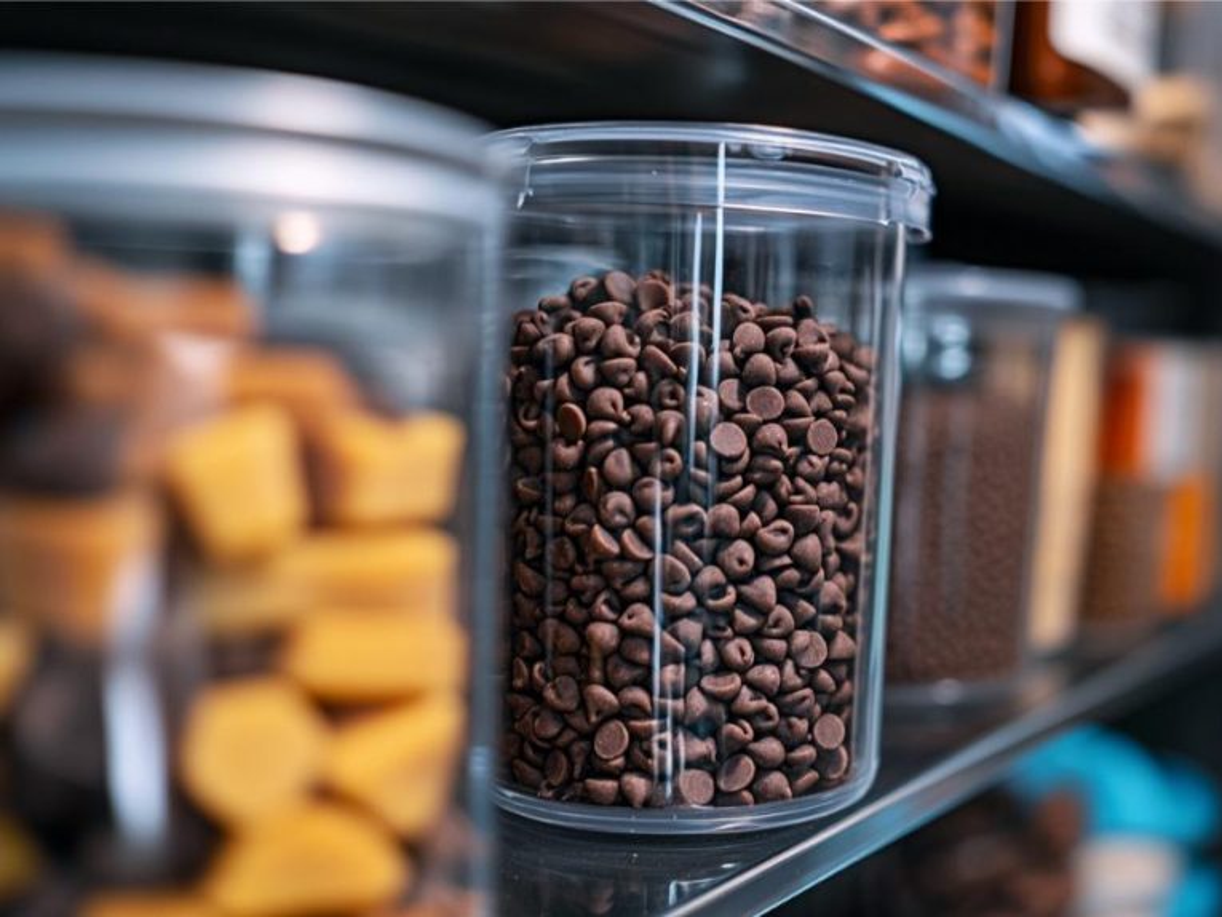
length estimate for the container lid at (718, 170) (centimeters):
11.1
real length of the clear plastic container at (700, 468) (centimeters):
17.7
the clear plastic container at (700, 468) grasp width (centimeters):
9.5
